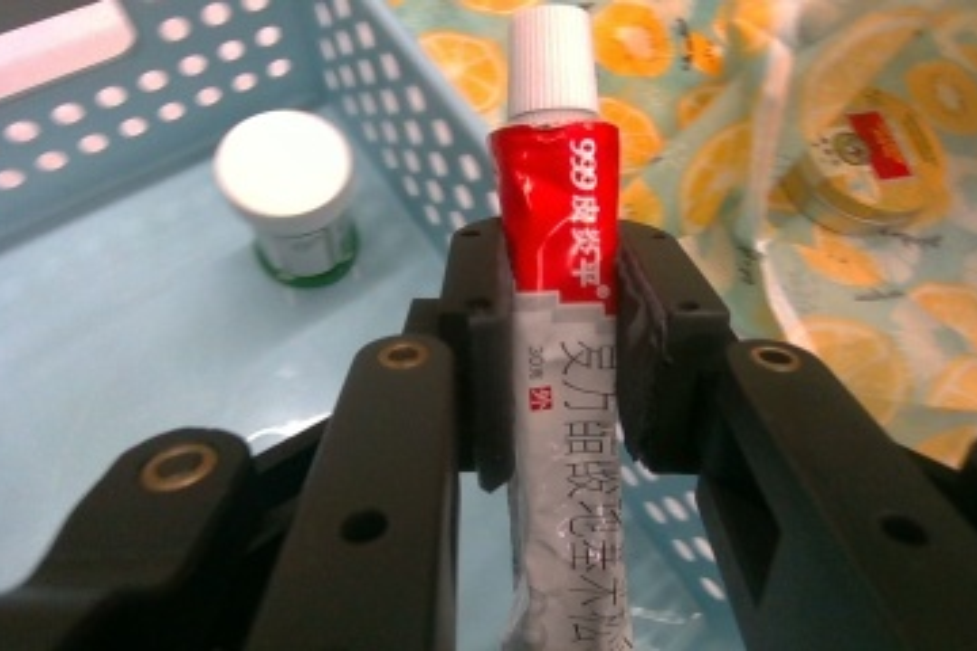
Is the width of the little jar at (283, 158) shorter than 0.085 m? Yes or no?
yes
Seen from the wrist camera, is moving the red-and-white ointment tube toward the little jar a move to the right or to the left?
left
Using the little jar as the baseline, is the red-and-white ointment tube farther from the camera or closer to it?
closer
